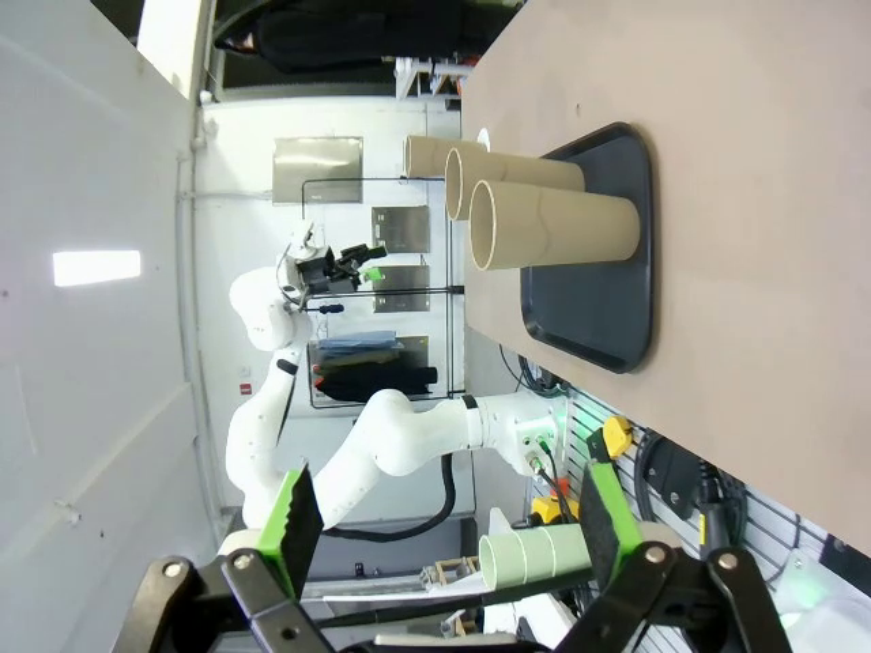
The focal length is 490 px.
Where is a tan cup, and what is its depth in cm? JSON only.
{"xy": [524, 225], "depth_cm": 42.4}
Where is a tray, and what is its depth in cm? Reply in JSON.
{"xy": [591, 309], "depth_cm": 57.2}
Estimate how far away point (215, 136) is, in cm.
387.5
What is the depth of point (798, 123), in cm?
25.1
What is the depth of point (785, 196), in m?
0.275
